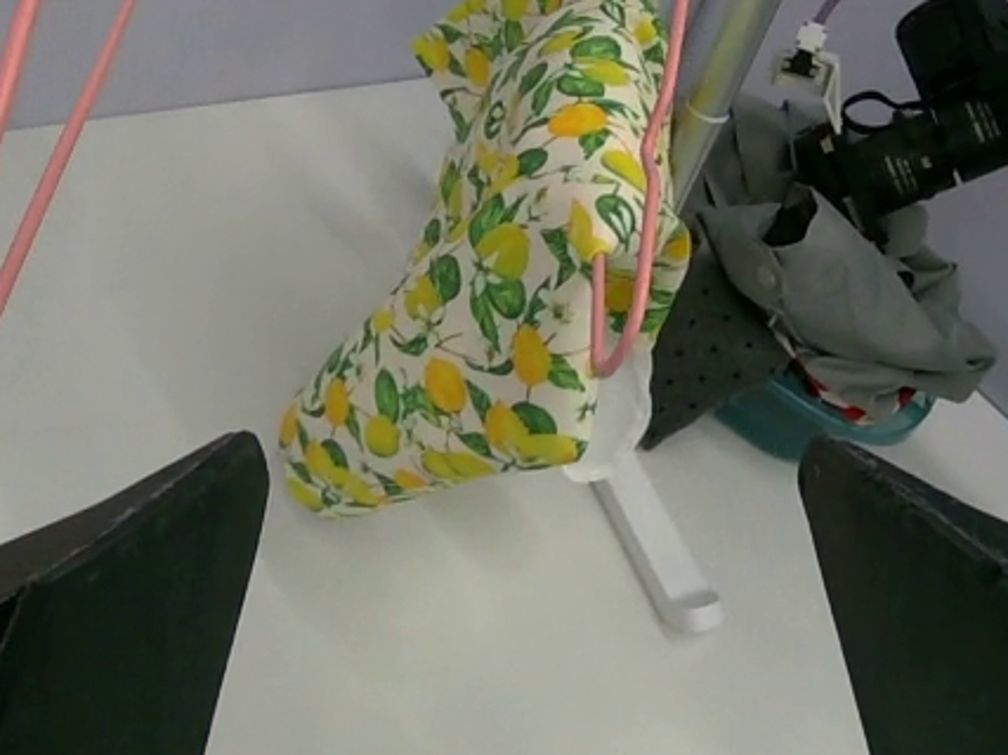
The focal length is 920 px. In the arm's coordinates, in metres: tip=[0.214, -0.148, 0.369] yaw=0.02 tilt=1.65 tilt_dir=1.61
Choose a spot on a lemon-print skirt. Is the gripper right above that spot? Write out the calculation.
Lemon-print skirt: pixel (513, 239)
Where the gripper would land: below the image
Offset right in the image ≈ 0.016 m
Offset up in the image ≈ 0.175 m
Image right, in the arm's axes = (cos(yaw), sin(yaw)) = (cos(0.02), sin(0.02)) = (1.000, 0.020)
Image up, in the arm's axes = (-sin(yaw), cos(yaw)) = (-0.020, 1.000)
Move = offset right × image right + offset up × image up = 0.016 × (1.000, 0.020) + 0.175 × (-0.020, 1.000) = (0.013, 0.175) m
New position = tip + move = (0.214, -0.148) + (0.013, 0.175) = (0.227, 0.027) m
Length of the move = √(0.013² + 0.175²) = 0.175 m
Lined up (within 0.02 m)? 0.175 ≥ 0.02, so no
